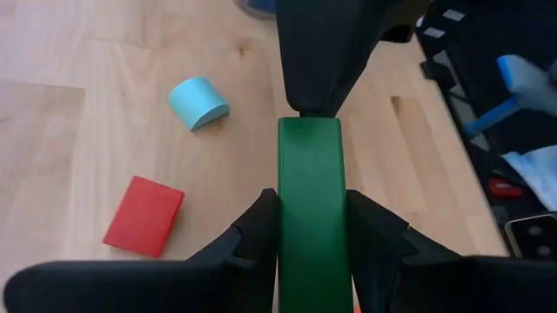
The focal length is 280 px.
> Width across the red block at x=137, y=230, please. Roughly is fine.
approximately 3 centimeters
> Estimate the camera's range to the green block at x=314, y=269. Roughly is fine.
approximately 9 centimeters
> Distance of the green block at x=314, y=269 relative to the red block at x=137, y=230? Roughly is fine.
approximately 10 centimeters
